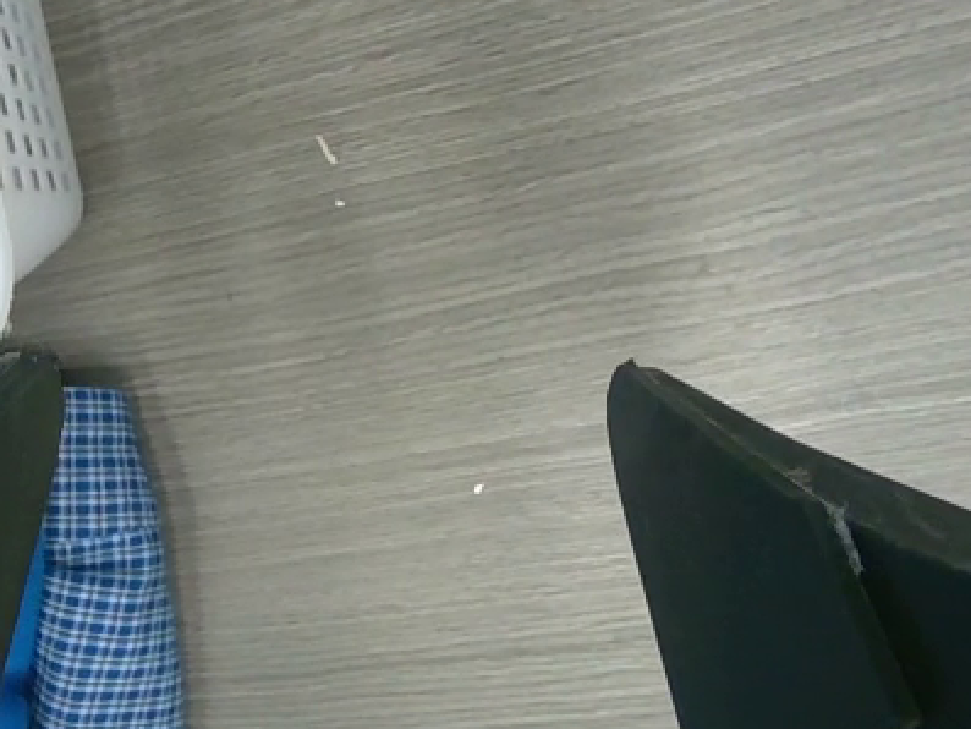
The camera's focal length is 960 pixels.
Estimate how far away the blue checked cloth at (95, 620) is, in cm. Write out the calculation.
Actual size ~ 4.3 cm
Edges: (40, 626), (172, 613)
Apparent size = sqrt((172 - 40)**2 + (626 - 613)**2) = 133 px
Distance from the camera = focal length * actual size / apparent size = 960 * 4.3 / 133 = 31.0 cm
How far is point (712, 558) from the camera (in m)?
0.110
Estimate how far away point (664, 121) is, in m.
0.284
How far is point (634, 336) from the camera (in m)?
0.293
